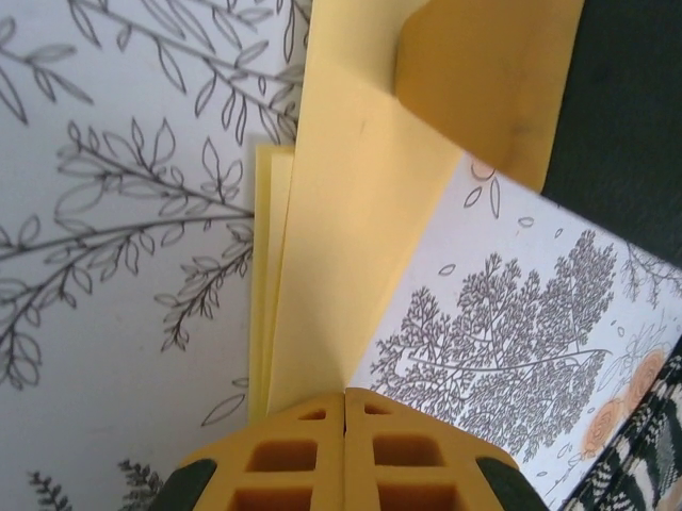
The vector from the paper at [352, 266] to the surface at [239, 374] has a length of 32 mm.
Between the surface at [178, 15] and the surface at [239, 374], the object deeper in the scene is the surface at [239, 374].
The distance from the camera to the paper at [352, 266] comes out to 89 mm.
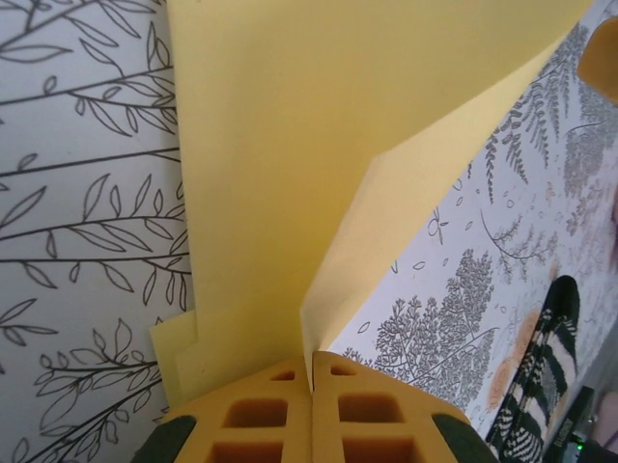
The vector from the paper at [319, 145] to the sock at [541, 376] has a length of 250 mm.
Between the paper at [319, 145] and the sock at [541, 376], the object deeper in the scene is the sock.
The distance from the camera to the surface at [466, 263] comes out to 163 mm.
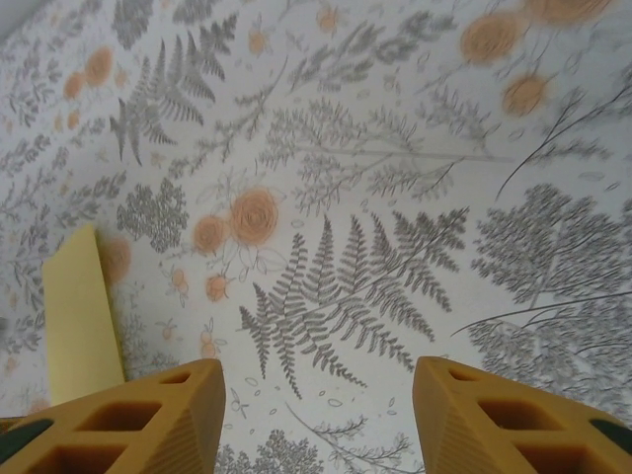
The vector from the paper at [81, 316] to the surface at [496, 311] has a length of 332 mm.
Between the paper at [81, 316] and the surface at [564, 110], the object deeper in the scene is the paper at [81, 316].
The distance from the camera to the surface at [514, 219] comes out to 191 mm.
